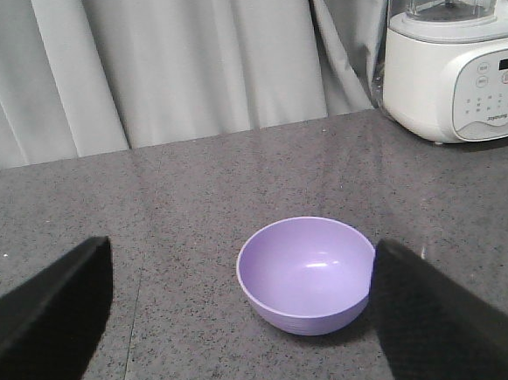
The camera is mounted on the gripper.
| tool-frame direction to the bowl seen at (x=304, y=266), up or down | down |
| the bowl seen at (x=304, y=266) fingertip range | 35.8 centimeters |
